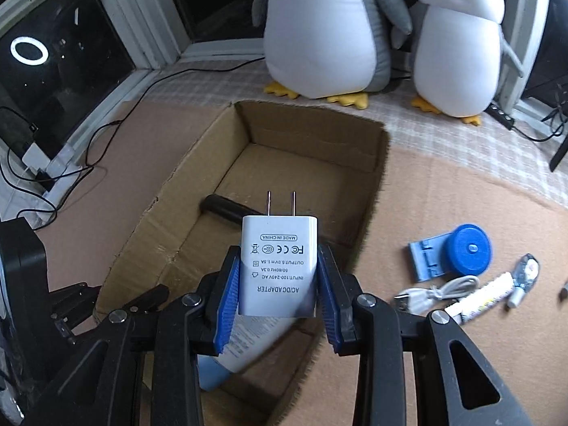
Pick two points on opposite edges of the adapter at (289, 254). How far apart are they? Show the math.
Actual size: about 3.3 cm
Edges: (241, 253), (316, 255)
Apparent size = sqrt((316 - 241)^2 + (255 - 253)^2) = 75 px
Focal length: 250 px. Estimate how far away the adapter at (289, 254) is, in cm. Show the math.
Depth = focal length * actual size / apparent size = 250 * 3.3 / 75 = 11.0 cm
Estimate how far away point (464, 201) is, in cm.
20.5
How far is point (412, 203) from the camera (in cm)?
21.9
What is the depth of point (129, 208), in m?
0.287
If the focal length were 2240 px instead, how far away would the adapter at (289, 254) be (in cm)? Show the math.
Depth = focal length * actual size / apparent size = 2240 * 3.3 / 75 = 98.6 cm
